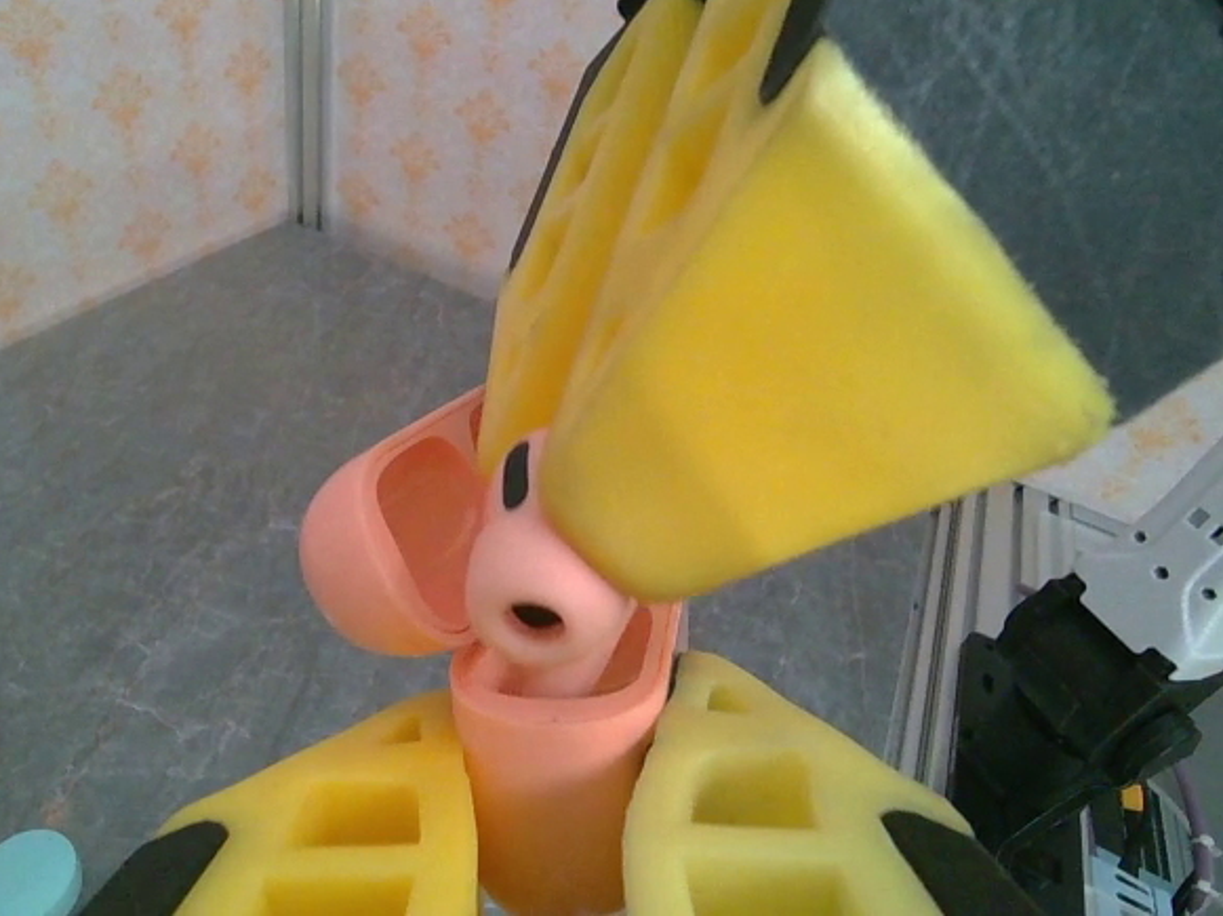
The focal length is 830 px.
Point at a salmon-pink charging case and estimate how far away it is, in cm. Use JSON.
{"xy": [392, 525], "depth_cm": 8.0}
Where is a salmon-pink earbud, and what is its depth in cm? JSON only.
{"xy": [542, 609], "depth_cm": 6.8}
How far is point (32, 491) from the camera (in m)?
0.542
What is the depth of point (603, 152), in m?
0.089
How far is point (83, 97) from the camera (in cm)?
65.3
